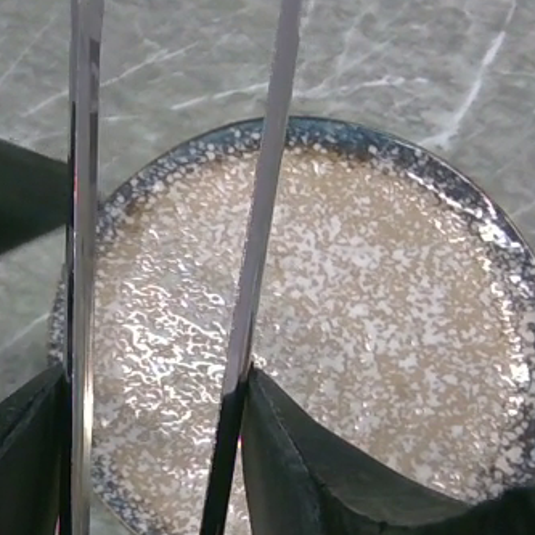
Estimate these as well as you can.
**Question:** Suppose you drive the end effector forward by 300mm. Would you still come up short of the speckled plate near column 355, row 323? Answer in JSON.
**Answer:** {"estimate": false}

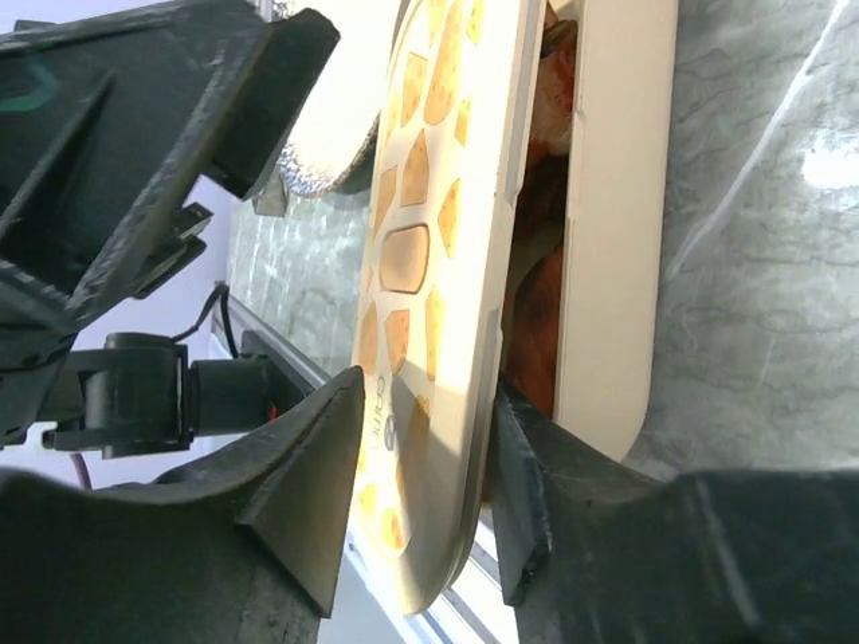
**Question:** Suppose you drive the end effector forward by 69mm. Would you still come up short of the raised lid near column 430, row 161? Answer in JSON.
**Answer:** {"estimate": false}

